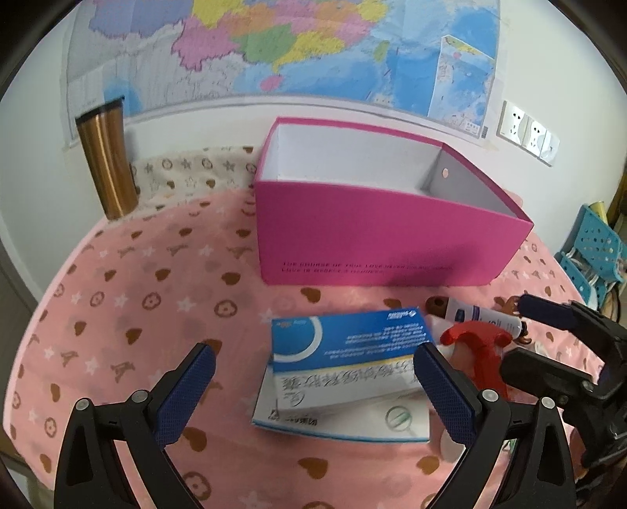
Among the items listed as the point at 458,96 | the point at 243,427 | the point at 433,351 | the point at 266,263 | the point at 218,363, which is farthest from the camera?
the point at 458,96

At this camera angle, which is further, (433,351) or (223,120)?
(223,120)

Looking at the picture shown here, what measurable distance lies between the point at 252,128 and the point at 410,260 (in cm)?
32.7

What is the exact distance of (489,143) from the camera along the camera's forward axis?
34.7 cm

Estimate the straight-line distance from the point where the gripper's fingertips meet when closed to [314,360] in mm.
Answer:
15

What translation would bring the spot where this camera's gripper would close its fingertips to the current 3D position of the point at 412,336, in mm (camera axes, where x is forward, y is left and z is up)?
(15, -64, -6)

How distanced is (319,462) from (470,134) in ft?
1.78

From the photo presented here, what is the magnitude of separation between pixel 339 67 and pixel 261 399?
43.0 cm

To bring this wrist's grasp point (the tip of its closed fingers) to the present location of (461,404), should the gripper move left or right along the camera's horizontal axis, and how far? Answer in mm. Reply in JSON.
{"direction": "right", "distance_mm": 50}

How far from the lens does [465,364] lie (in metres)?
0.15

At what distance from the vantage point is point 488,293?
0.24m

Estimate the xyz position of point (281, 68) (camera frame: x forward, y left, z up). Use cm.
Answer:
(27.1, 5.2, 32.0)

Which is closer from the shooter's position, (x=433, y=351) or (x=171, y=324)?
(x=433, y=351)

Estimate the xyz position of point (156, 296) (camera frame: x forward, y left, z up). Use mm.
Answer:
(197, 151, -21)

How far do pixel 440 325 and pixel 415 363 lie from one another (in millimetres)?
88

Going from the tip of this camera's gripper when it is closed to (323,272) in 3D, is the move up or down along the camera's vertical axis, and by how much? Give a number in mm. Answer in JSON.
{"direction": "up", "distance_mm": 36}

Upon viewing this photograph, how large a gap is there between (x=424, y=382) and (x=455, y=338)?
8.1 centimetres

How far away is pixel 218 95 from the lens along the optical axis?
291 mm

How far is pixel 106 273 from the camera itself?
0.20 metres

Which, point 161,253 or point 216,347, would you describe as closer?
point 216,347

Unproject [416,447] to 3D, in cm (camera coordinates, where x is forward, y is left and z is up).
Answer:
(12.5, -7.1, -12.1)

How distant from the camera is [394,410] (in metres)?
0.13

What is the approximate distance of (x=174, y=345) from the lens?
165mm

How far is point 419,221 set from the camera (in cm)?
17.6

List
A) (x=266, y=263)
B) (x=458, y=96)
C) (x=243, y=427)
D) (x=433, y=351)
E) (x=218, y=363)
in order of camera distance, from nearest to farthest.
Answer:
(x=433, y=351) < (x=243, y=427) < (x=218, y=363) < (x=266, y=263) < (x=458, y=96)

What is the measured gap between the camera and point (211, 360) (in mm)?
99

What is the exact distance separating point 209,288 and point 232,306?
3.3cm
